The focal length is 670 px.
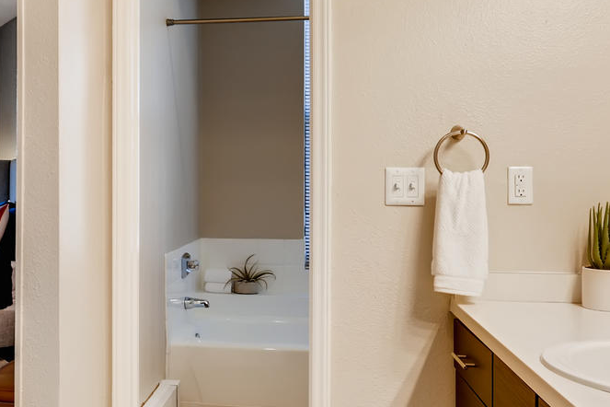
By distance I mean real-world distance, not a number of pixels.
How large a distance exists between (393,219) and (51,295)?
3.55ft

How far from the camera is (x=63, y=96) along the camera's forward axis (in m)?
1.81

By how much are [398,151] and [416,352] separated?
2.10 ft

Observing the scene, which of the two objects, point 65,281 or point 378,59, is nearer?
point 65,281

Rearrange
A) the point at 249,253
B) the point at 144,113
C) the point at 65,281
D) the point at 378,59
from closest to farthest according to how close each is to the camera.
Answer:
the point at 65,281 → the point at 378,59 → the point at 144,113 → the point at 249,253

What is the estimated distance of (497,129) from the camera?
2203 mm

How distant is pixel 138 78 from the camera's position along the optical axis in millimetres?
2261

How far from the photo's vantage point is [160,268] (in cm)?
314

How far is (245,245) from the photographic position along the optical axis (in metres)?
4.31

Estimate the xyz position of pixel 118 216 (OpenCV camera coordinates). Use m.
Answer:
(-0.64, 0.05, 2.20)

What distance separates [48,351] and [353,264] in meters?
0.99

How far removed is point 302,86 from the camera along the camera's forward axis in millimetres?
4303

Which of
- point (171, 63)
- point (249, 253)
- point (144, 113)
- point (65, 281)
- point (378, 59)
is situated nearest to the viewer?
point (65, 281)

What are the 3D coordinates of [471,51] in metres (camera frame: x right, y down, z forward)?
(0.50, -0.47, 2.19)

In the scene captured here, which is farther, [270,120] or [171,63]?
[270,120]

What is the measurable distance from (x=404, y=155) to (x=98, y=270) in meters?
1.06

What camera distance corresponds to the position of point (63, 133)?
5.92ft

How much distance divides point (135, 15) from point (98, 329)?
1072mm

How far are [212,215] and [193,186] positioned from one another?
0.33m

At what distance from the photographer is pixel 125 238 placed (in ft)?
7.26

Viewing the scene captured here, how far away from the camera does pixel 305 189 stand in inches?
169

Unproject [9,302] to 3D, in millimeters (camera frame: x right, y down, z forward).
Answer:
(-1871, 631, 4004)

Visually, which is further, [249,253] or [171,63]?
[249,253]
